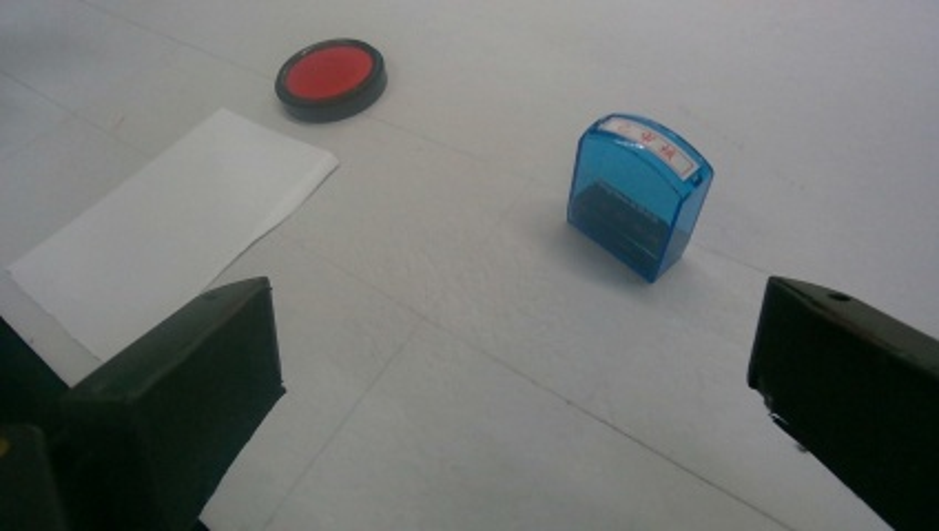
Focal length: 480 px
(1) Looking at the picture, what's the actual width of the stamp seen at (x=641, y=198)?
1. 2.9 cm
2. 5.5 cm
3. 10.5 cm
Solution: 2.
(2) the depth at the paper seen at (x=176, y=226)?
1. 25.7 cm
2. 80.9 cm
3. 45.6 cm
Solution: 1.
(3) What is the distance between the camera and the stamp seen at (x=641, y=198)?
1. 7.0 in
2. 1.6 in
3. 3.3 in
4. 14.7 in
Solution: 1.
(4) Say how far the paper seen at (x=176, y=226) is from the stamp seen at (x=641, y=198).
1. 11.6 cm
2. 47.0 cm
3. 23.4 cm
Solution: 3.
